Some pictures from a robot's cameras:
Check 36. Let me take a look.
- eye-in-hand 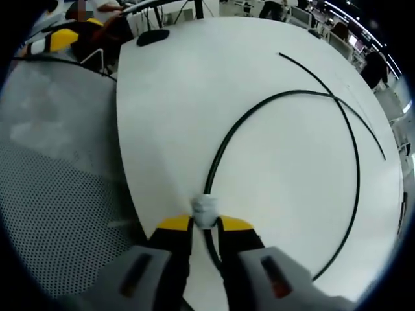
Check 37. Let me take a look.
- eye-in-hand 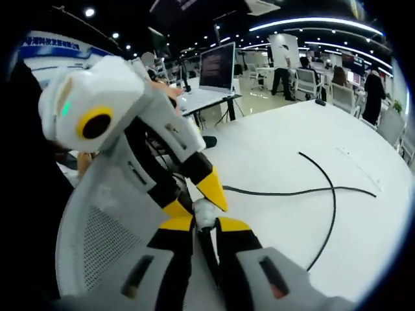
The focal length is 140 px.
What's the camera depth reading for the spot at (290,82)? 256.8cm
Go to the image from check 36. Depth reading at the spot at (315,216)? 11.1cm
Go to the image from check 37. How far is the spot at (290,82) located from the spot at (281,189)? 354.1cm
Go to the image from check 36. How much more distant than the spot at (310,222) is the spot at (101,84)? 6.9cm
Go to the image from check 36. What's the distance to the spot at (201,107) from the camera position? 16.1cm
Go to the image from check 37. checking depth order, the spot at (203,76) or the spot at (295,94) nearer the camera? The spot at (203,76)
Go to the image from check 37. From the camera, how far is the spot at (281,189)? 31.1cm
